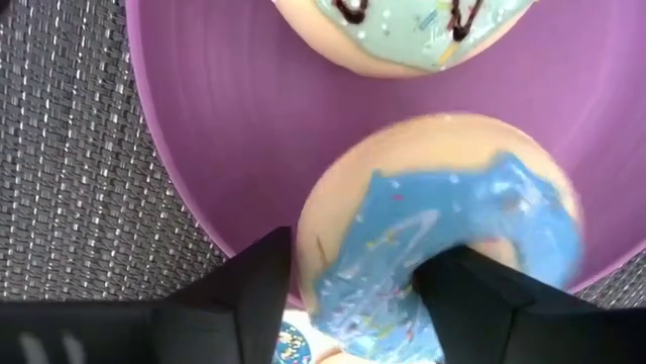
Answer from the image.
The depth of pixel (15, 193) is 11.7 centimetres.
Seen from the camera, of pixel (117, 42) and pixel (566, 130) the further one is pixel (566, 130).
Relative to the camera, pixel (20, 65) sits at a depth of 10.1 centimetres.
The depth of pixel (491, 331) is 6.3 centimetres.
